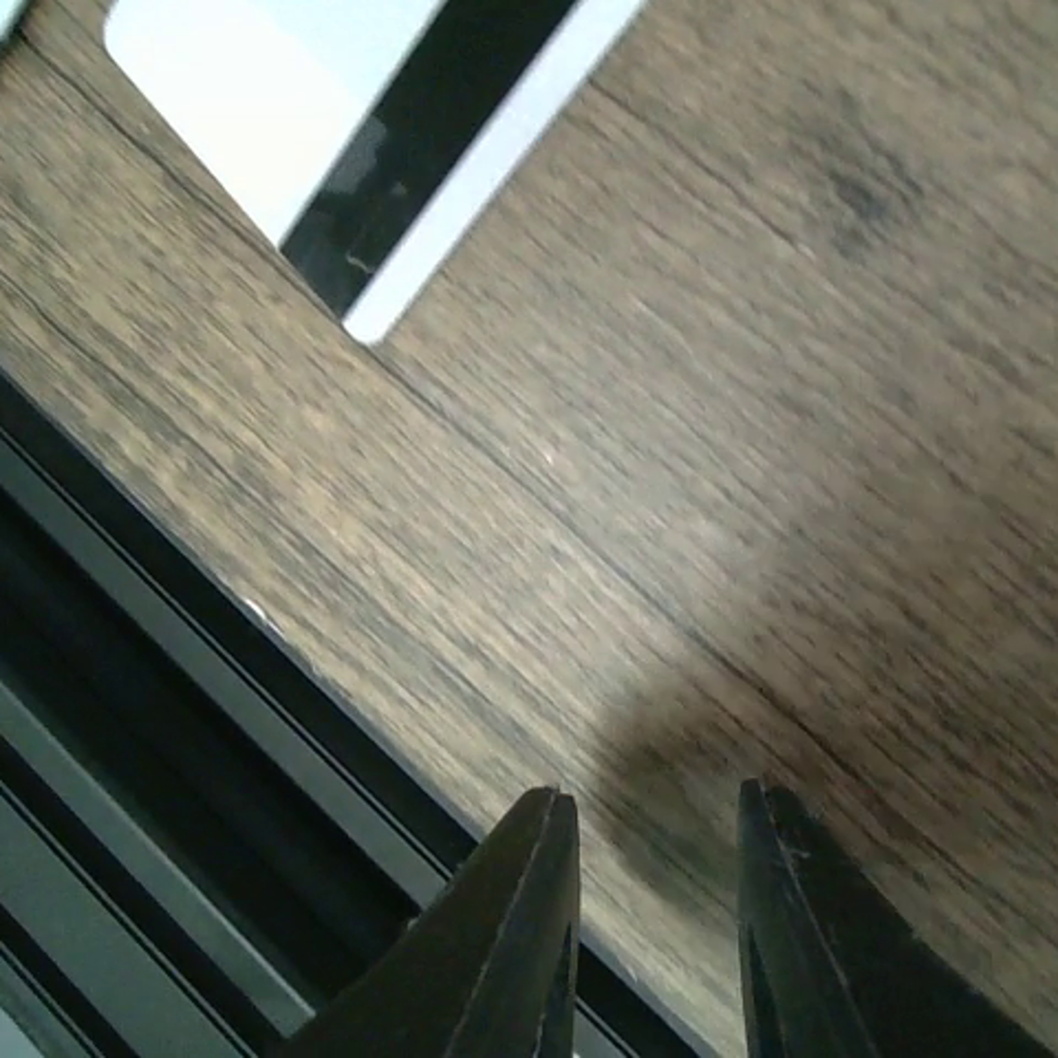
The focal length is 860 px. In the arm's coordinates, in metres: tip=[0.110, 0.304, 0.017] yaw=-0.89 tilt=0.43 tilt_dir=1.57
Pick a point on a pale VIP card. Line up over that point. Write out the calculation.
Pale VIP card: at (362, 122)
Where the gripper would land: (674, 815)
Gap right in the image ≈ -0.036 m
Gap up in the image ≈ 0.078 m
Image right, in the arm's axes = (cos(yaw), sin(yaw)) = (cos(-0.89), sin(-0.89)) = (0.629, -0.777)
Image up, in the arm's axes = (-sin(yaw), cos(yaw)) = (0.777, 0.629)
Move = gap right × image right + gap up × image up = -0.036 × (0.629, -0.777) + 0.078 × (0.777, 0.629) = (0.038, 0.077) m
Goal = tip + move = (0.110, 0.304) + (0.038, 0.077) = (0.148, 0.381) m
Length of the move = √(0.038² + 0.077²) = 0.086 m
Lined up already (within 0.02 m)? 0.086 ≥ 0.02, so no
